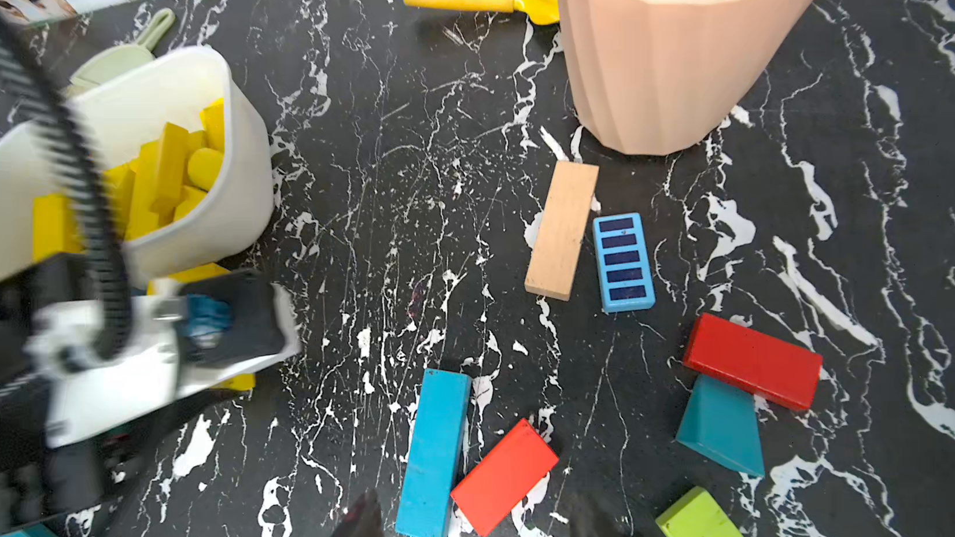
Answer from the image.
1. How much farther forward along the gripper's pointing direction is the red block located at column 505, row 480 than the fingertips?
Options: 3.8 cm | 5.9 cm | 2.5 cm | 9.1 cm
9.1 cm
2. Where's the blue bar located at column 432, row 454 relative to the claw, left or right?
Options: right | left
left
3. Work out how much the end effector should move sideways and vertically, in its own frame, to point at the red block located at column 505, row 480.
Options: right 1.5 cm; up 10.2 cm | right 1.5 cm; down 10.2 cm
right 1.5 cm; down 10.2 cm
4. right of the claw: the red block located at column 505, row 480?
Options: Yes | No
Yes
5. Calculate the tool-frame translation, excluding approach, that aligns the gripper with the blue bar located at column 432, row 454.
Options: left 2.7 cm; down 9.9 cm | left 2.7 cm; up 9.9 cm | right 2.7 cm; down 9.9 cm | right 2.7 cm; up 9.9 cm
left 2.7 cm; down 9.9 cm
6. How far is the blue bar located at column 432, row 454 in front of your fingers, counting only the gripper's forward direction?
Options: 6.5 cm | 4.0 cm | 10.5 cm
10.5 cm
